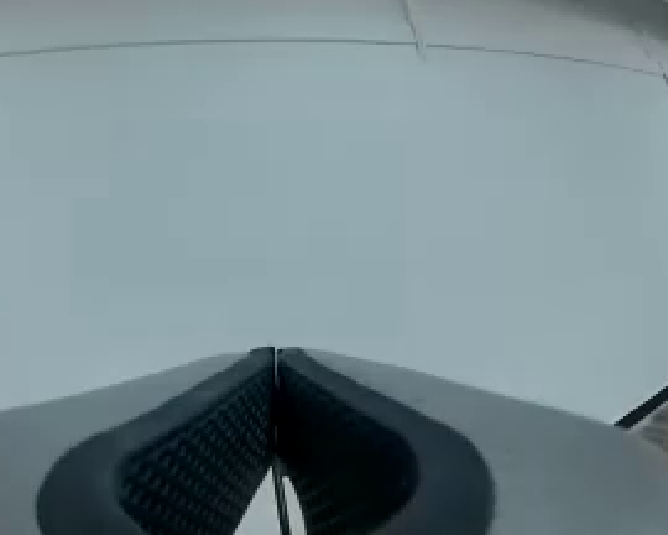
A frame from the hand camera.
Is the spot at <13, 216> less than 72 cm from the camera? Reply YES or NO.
NO.
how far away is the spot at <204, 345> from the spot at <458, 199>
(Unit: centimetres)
110.7 cm.
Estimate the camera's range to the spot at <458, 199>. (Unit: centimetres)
150.6 cm.
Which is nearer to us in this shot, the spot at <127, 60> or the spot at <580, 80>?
The spot at <127, 60>.
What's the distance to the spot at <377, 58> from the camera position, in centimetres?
146.8 cm.
